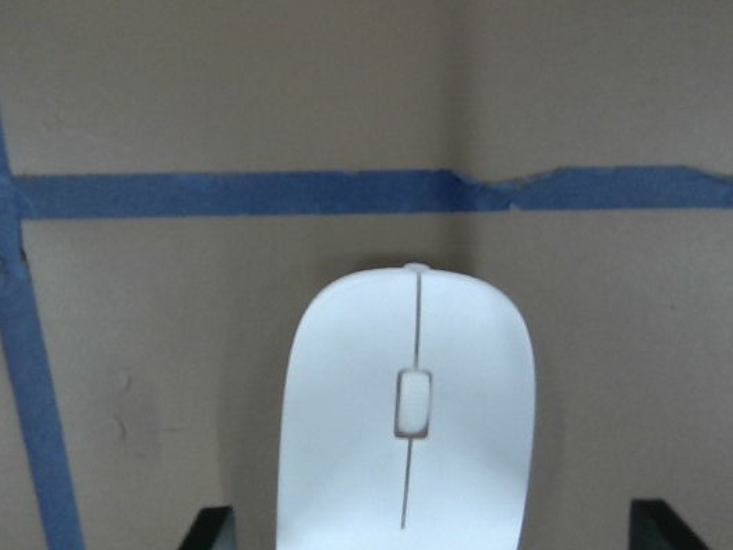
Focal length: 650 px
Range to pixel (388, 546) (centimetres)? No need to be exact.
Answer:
16cm.
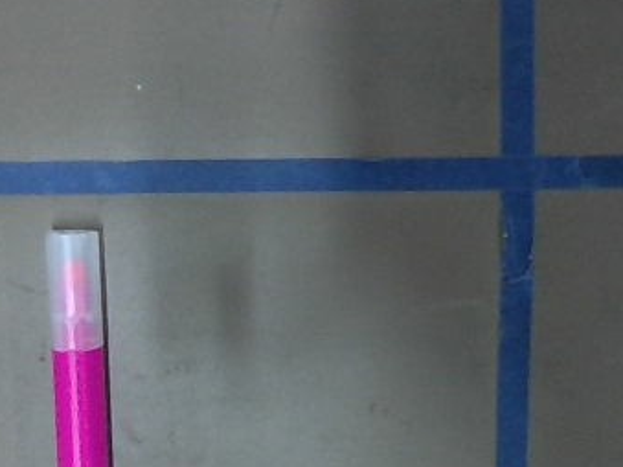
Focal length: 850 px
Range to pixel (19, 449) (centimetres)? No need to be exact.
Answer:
26cm.
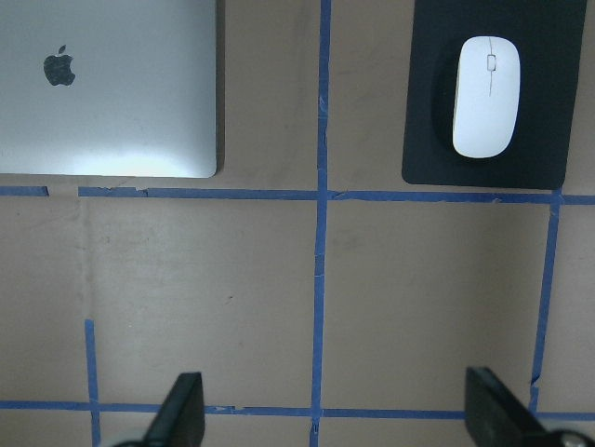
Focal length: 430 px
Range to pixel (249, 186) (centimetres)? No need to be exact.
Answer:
44cm.
